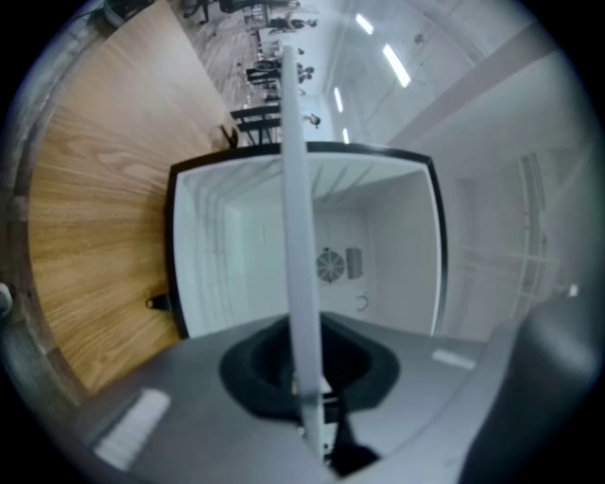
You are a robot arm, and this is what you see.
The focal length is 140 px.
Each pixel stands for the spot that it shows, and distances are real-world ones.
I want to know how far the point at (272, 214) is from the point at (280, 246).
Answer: roughly 3 inches
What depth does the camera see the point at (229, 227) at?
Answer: It's about 12 inches away.
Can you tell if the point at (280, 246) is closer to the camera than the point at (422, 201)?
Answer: nope
